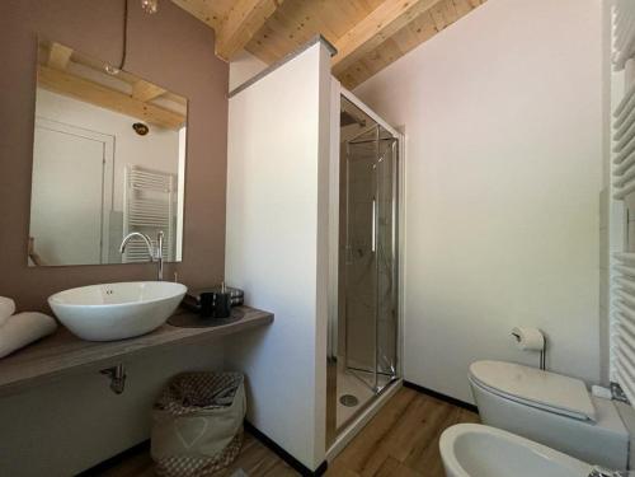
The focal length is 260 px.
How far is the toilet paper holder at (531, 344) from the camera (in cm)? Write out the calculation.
Edges: (511, 331), (546, 368)
Real size ≈ 28.4 cm
Size in pixels = √((546 - 511)² + (368 - 331)²) = 51 px
Distance from the camera = focal length × real size / size in pixels = 260 × 28.4 / 51 = 144.8 cm
